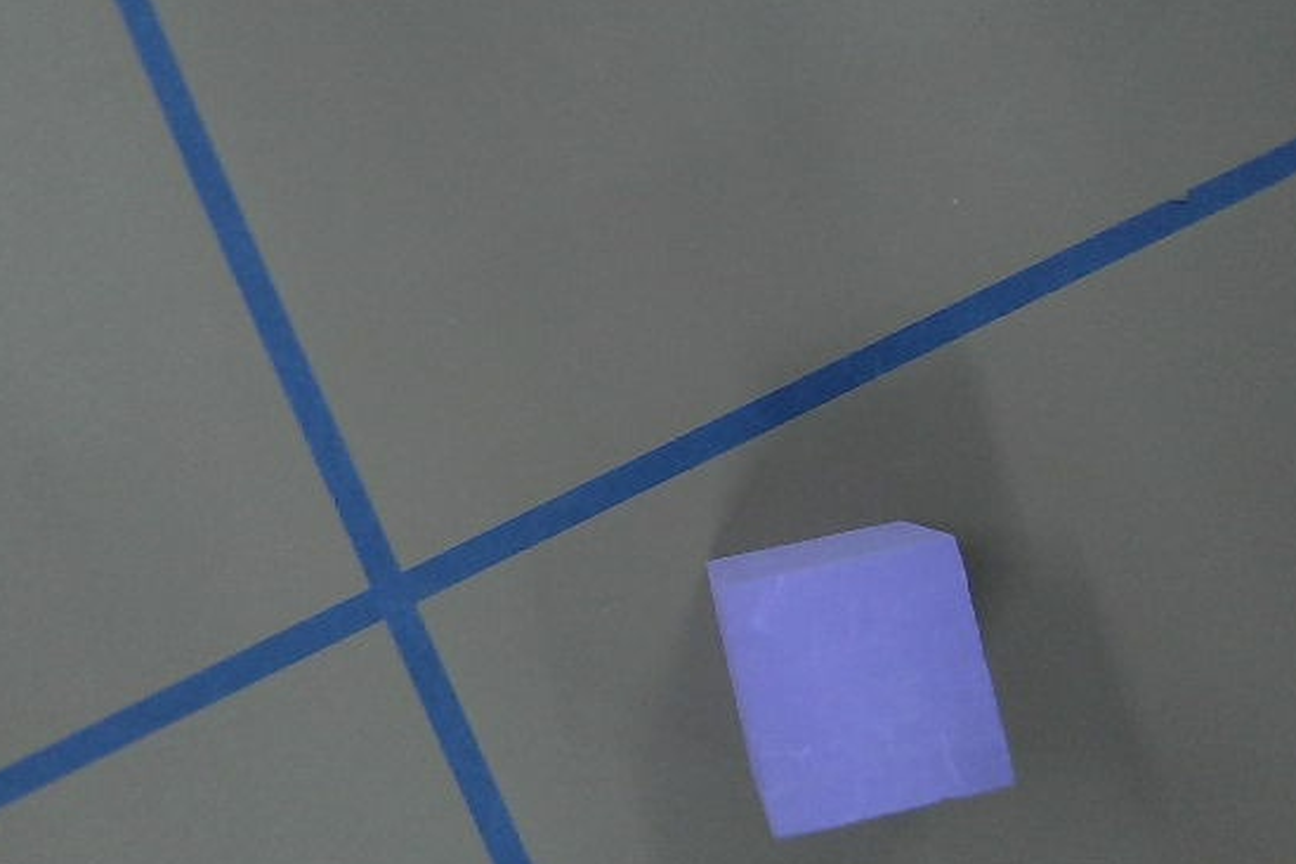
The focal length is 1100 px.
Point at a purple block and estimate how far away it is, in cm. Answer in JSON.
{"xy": [853, 645], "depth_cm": 22.8}
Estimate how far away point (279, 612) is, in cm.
29.3
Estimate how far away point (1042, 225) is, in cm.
30.7
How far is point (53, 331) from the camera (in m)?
0.297
